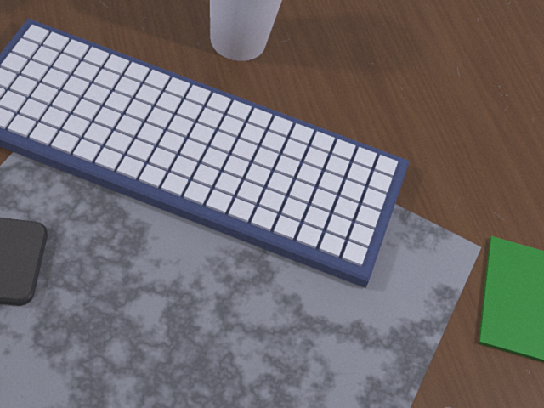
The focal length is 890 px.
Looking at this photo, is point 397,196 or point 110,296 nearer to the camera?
point 110,296

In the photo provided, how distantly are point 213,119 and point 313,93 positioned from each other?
107mm

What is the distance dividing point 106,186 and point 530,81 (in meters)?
0.42

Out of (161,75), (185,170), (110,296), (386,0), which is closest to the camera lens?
(110,296)

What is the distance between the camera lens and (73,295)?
65.5 centimetres

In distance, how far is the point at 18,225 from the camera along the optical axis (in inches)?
26.45

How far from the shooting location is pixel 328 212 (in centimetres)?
71.1

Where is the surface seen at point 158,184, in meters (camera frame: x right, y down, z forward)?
(-0.089, -0.015, 0.702)

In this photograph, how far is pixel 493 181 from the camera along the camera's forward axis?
0.78 meters

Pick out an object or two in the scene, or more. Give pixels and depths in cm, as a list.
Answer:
- keyboard (197, 151): 72.6 cm

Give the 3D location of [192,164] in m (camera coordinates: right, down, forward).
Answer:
(-0.064, -0.032, 0.718)

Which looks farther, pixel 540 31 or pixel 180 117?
pixel 540 31

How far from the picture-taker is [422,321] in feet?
2.25

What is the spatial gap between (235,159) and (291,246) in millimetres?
91

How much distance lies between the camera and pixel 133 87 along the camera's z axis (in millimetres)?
755

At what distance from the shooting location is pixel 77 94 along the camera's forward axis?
2.434ft

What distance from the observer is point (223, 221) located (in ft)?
2.28

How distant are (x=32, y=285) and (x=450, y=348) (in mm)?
315
